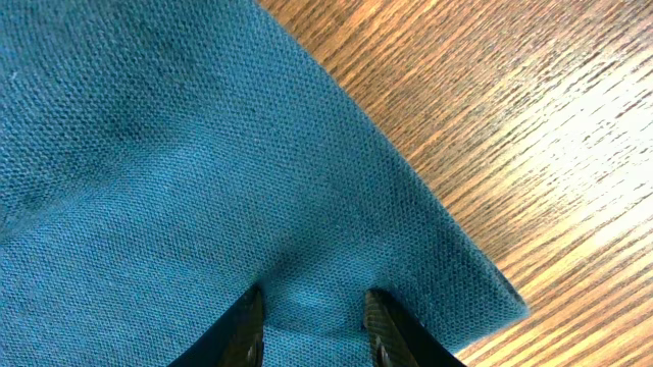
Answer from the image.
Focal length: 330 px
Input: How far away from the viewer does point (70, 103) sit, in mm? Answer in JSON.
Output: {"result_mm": 80}
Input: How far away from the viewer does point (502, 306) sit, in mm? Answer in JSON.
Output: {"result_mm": 91}
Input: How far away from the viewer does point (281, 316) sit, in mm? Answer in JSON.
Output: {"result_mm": 98}
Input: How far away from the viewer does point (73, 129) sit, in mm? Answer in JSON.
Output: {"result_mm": 82}
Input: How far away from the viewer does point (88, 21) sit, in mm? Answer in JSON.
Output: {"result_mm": 76}
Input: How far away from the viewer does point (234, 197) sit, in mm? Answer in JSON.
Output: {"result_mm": 88}
